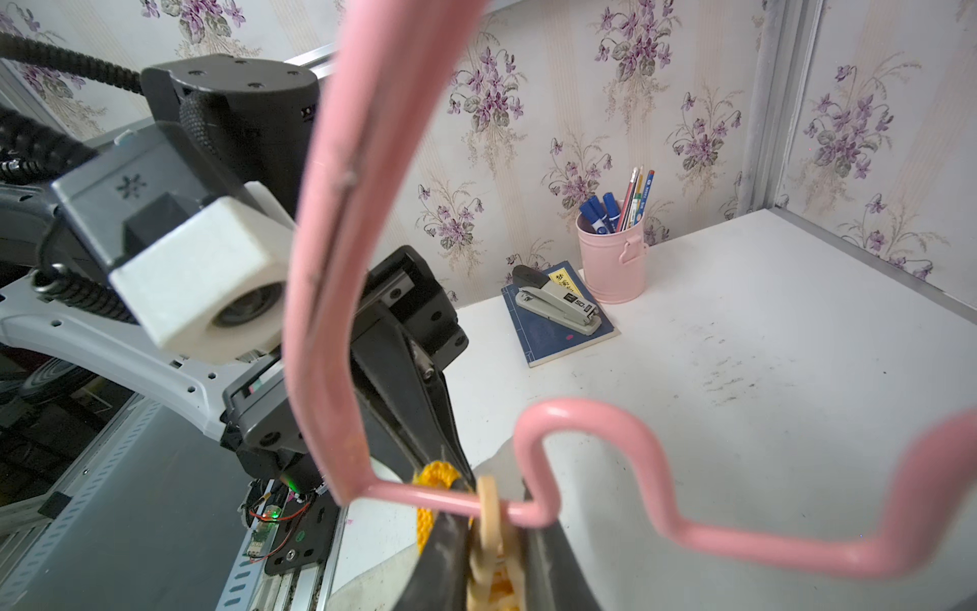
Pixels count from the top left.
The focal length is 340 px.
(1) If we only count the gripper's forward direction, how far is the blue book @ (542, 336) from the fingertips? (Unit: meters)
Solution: It's 0.367 meters.
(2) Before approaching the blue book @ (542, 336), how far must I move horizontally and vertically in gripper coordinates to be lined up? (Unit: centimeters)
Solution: Move the gripper 7.0 centimeters to the right and 17.6 centimeters down.
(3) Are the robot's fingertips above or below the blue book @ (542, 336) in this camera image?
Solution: In the camera image, the robot's fingertips are below the blue book @ (542, 336).
